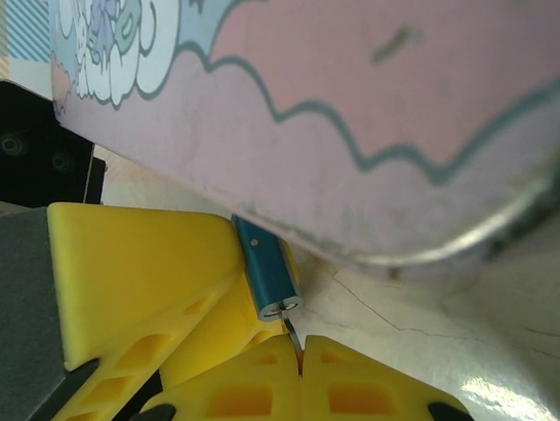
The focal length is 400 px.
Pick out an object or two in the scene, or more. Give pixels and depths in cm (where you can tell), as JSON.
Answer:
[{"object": "key", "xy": [292, 331]}, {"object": "tin", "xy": [401, 92]}, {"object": "padlock", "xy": [266, 272], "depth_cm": 9.7}]

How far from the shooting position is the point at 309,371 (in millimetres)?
74

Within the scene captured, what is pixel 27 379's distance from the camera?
0.08 metres

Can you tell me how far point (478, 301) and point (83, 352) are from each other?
0.282ft

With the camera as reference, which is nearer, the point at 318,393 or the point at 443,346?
the point at 318,393

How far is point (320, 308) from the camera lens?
144mm

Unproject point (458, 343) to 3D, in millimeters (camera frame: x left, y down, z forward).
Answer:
(-45, 33, 100)

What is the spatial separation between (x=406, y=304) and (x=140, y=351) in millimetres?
71

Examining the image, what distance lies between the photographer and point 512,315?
0.290ft

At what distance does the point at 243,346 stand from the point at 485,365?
0.206 ft

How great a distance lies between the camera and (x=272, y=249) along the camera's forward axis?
0.320 ft

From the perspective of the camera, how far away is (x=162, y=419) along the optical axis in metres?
0.06

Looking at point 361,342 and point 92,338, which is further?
point 361,342

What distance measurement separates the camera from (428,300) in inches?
4.20

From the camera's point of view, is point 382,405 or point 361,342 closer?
point 382,405

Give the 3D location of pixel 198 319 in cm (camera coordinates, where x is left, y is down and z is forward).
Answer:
(1.9, 2.5, 9.3)

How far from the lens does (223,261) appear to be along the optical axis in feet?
0.29
